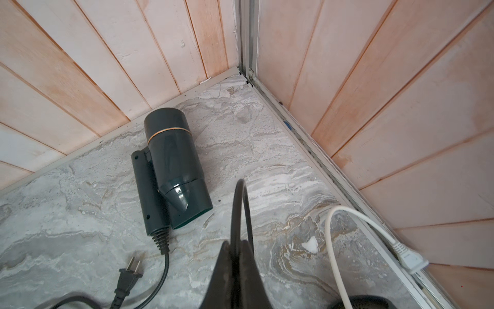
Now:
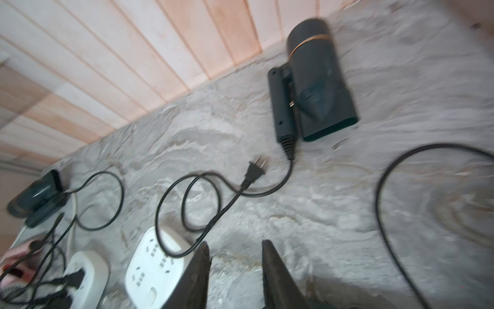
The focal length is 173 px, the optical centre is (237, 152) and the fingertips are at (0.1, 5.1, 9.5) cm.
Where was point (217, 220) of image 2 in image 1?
out of view
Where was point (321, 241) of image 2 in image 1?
out of view
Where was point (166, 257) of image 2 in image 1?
out of view
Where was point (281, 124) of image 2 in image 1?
[149, 218]
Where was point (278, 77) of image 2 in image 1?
[142, 161]
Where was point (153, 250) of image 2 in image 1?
out of view
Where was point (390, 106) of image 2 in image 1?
[240, 177]
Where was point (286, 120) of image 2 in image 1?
[154, 211]
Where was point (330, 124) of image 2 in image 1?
[191, 216]
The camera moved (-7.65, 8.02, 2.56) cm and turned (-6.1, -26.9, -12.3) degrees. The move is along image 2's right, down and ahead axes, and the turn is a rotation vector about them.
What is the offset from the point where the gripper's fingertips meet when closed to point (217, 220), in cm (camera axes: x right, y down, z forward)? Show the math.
Match in image 1: out of view, so can't triangulate
Estimated depth ≈ 27.4 cm
Right of the camera ≈ -3.1 cm
Down from the camera ≈ 10.1 cm
From the fingertips = (right, down, depth) - fingertips = (-3.1, 10.1, 27.4) - (0.1, 5.1, 9.5) = (-3.2, 5.0, 17.9) cm
Between the fingers? no
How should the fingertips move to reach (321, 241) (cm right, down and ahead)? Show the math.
Match in image 1: out of view, so can't triangulate
Estimated depth ≈ 20.8 cm
Right of the camera ≈ 10.2 cm
Down from the camera ≈ 10.1 cm
From the fingertips = (right, down, depth) - fingertips = (10.2, 10.1, 20.8) - (0.1, 5.1, 9.5) = (10.1, 5.0, 11.3) cm
Between the fingers? no
